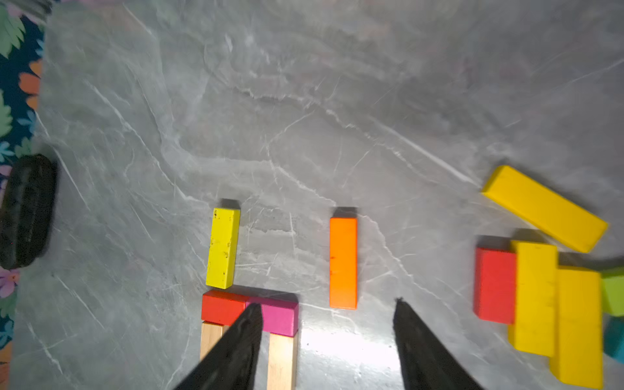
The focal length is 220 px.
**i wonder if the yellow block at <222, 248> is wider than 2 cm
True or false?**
True

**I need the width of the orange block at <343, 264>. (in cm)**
Roughly 2.8 cm

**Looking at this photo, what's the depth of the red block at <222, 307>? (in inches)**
Roughly 10.2 in

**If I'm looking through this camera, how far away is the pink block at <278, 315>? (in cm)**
Roughly 24.4 cm

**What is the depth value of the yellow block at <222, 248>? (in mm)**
Roughly 263 mm

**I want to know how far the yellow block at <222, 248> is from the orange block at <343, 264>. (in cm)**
Roughly 14.5 cm

